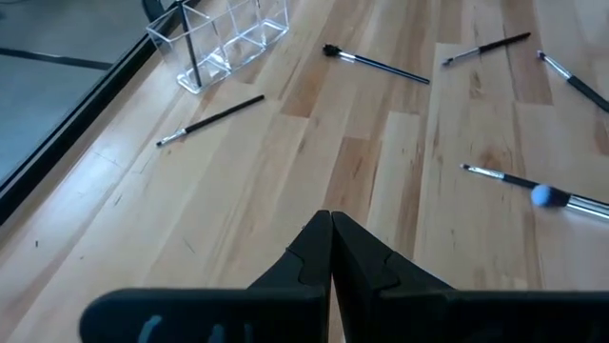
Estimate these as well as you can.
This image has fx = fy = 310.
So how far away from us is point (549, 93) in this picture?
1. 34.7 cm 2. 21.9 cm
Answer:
1.
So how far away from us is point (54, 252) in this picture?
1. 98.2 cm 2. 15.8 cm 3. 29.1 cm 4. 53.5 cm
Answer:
3.
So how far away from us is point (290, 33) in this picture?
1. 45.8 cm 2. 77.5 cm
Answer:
1.
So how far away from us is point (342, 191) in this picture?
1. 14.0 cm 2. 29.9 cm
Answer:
2.
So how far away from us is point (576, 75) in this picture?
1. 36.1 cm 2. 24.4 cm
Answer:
1.
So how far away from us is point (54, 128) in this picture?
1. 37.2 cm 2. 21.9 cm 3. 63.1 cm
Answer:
1.
